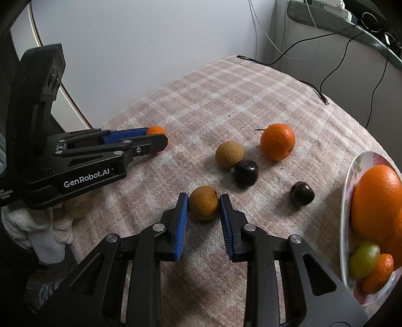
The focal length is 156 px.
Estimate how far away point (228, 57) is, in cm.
30.3
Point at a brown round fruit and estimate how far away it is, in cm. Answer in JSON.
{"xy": [204, 202], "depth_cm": 11.0}
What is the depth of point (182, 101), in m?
0.219
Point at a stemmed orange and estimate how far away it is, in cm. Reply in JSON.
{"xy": [278, 141], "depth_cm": 13.2}
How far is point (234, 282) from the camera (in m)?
0.091
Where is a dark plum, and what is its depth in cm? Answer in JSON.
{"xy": [246, 173], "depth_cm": 12.9}
